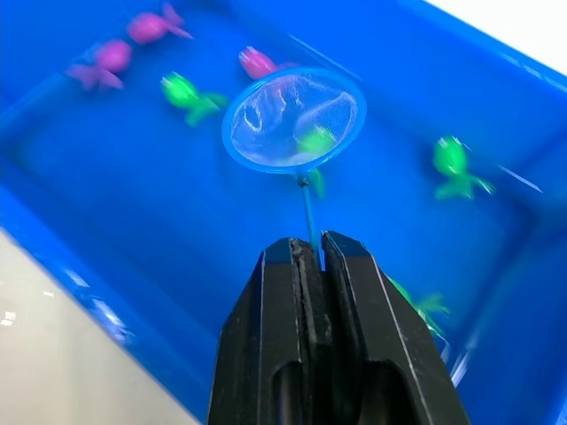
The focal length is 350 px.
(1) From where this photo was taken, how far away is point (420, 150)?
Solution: around 189 millimeters
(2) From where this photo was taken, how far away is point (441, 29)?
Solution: around 156 millimeters
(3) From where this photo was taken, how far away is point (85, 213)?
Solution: around 177 millimeters
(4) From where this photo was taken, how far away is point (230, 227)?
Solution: around 177 millimeters
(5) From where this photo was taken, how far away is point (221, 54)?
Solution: around 212 millimeters
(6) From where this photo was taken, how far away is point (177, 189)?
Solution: around 183 millimeters
